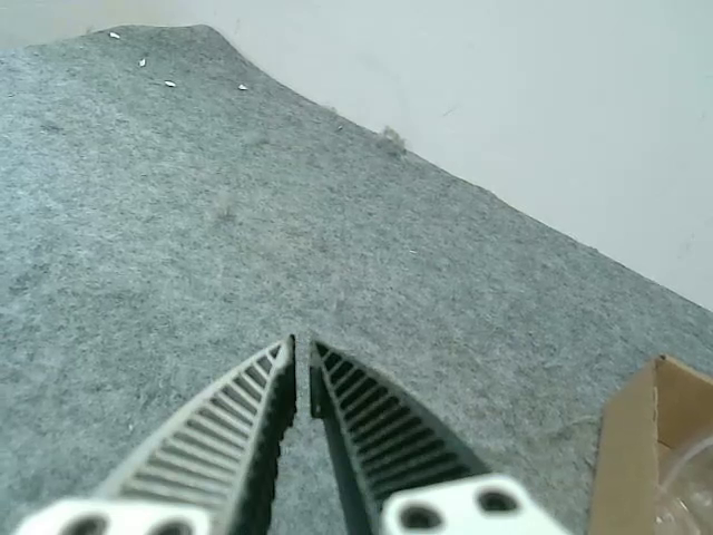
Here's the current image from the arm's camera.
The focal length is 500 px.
measured distance the white wall @ <534, 101> to the surface at <211, 266>:
330 millimetres
the white wall @ <534, 101> depth value:
459 millimetres
the surface at <116, 357> distance from the surface at <361, 105>:
375 millimetres
nearest to cam (the surface at <361, 105>|the surface at <115, 334>):
the surface at <115, 334>
distance from the surface at <456, 450> to the surface at <108, 263>:
250 millimetres
distance the surface at <115, 334> to the surface at <87, 293>:
31 millimetres
viewer distance to the surface at <87, 293>:
265 millimetres
farther object (the surface at <116, 357> | the surface at <108, 263>):
the surface at <108, 263>
